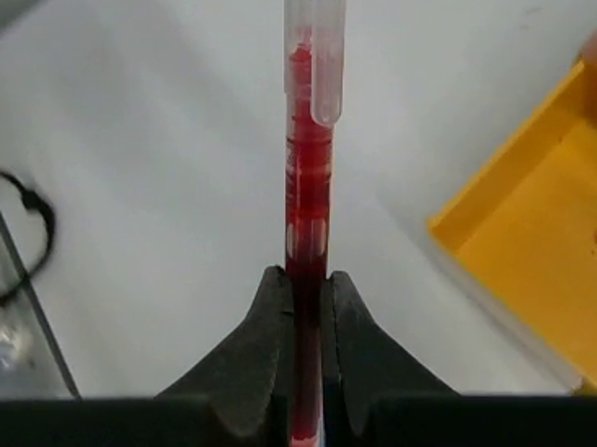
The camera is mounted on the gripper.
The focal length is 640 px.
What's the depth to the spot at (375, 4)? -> Depth: 0.543 m.
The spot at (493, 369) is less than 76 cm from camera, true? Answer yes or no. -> yes
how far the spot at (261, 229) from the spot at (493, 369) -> I get 0.206 m.
